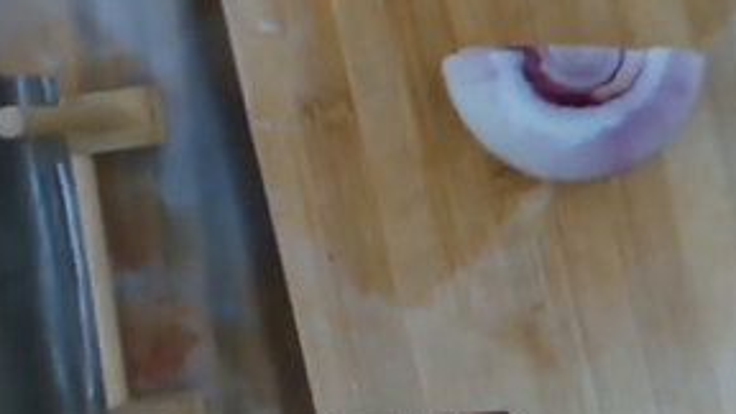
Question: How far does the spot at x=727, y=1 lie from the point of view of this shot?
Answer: Approximately 39.0 cm.

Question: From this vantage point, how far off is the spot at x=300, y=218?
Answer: Its depth is about 41.6 cm.

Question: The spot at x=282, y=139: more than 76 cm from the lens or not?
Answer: no

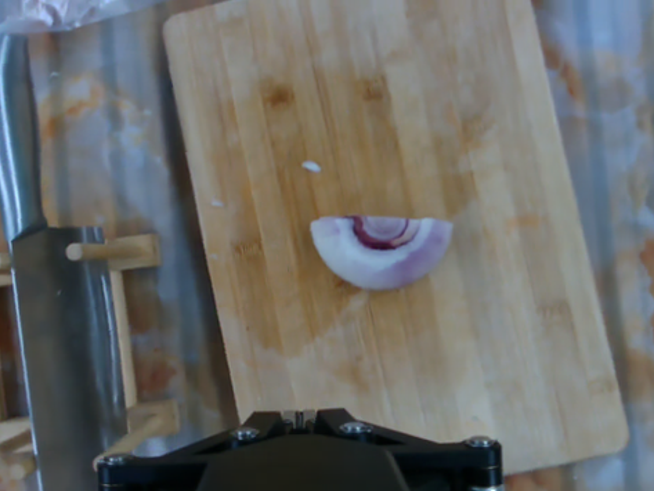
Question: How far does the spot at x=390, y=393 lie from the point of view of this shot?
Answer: Approximately 40.1 cm.

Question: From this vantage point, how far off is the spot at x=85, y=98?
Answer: Its depth is about 43.9 cm.

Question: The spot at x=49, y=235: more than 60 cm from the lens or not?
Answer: no

